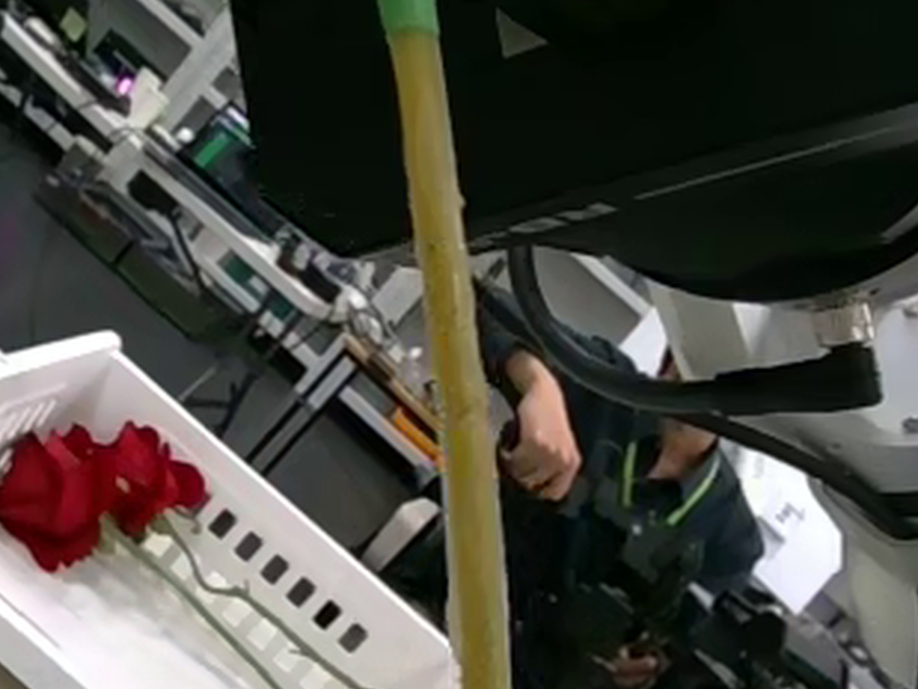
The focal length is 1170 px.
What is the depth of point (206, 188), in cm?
323.7
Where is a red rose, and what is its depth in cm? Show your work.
Pixel: (54, 497)
Opposite edges: (14, 449), (100, 535)
Span in the image = sqrt((100 - 14)^2 + (535 - 449)^2) = 122 px
Physical span: about 7.7 cm
Depth = focal length * physical span / span in the image = 1170 * 7.7 / 122 = 73.8 cm
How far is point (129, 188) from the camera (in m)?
5.317
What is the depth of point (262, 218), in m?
3.295
